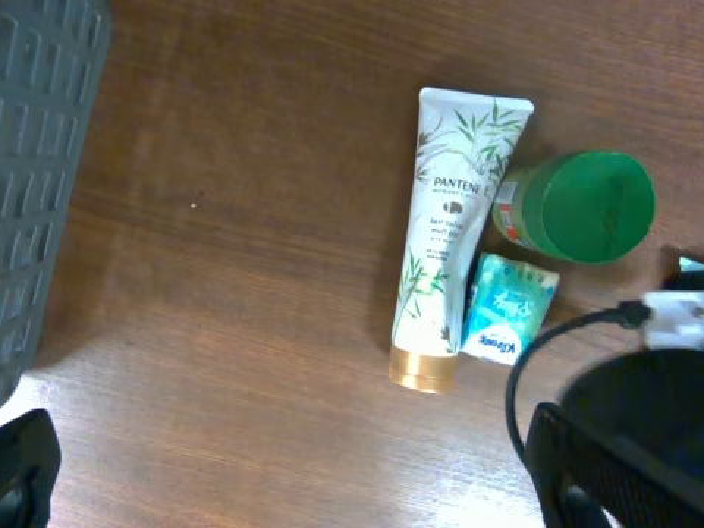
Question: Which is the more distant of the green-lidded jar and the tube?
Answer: tube

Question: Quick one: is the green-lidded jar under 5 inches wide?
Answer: Yes.

